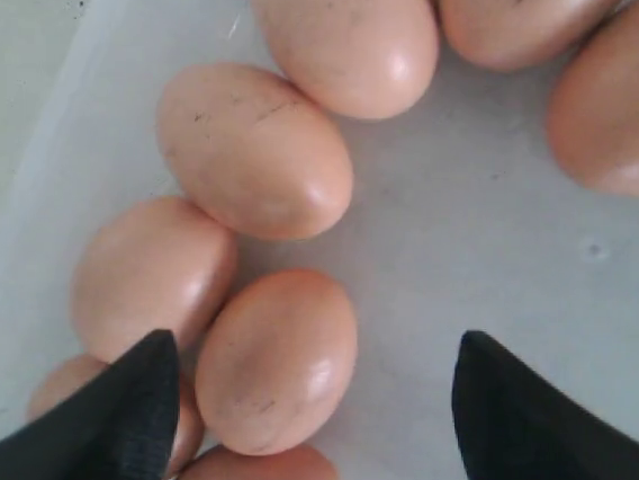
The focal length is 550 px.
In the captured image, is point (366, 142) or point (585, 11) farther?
point (366, 142)

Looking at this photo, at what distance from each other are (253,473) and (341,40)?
0.398 feet

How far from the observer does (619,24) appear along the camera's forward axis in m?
0.116

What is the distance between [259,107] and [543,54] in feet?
0.222

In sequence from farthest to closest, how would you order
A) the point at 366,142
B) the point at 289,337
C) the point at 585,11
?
1. the point at 366,142
2. the point at 289,337
3. the point at 585,11

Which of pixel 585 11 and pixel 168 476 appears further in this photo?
pixel 168 476

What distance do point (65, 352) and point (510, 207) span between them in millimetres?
169

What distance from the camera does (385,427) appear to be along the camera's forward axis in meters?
0.191

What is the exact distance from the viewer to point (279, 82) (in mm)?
141

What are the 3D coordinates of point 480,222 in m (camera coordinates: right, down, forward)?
(0.049, -0.005, 0.170)

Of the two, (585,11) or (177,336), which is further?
(177,336)

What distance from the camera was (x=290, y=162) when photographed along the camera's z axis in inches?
5.50

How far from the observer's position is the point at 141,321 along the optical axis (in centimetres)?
15.6

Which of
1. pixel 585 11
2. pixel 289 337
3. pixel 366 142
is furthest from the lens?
pixel 366 142

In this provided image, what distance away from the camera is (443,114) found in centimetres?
16.6

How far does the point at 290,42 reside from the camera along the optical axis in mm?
134

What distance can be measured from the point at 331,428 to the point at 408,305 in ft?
0.174

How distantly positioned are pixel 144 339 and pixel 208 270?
48 mm

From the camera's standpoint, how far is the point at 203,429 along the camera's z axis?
17.8cm

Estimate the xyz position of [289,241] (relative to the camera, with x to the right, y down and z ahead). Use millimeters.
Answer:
(-10, 1, 185)

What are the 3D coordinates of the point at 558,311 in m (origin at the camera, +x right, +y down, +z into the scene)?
(0.072, 0.022, 0.170)

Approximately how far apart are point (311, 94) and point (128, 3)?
8.2cm

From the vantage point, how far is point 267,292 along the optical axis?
0.511ft
